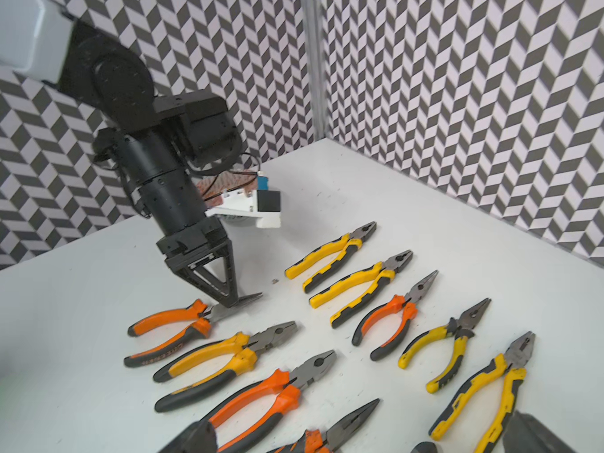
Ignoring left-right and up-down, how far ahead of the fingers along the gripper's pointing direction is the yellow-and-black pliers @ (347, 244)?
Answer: roughly 382 mm
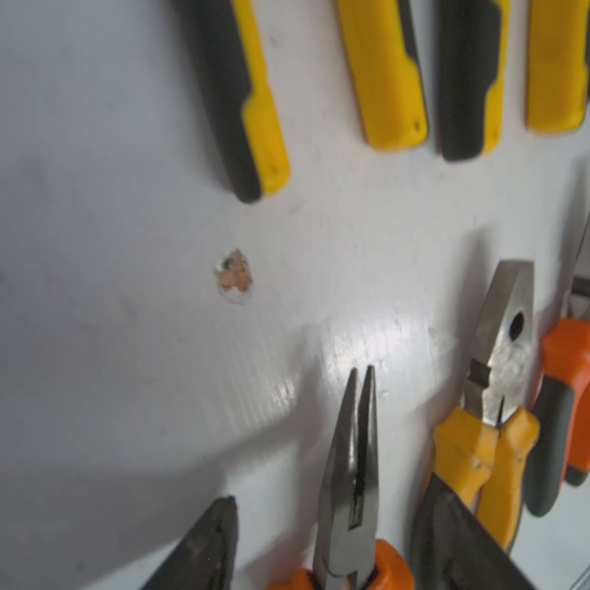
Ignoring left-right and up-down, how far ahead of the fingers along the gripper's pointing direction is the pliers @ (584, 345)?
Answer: roughly 67 mm
